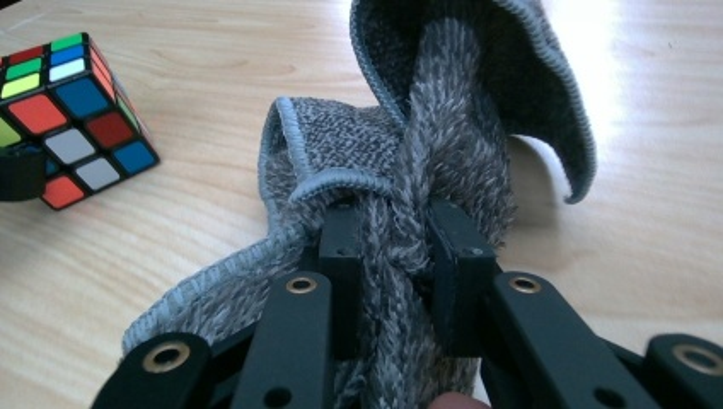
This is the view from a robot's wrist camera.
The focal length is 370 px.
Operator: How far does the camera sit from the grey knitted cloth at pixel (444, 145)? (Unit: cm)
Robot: 9.7 centimeters
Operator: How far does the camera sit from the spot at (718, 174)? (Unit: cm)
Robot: 15.4 centimeters
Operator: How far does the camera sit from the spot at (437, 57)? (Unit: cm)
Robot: 9.7 centimeters
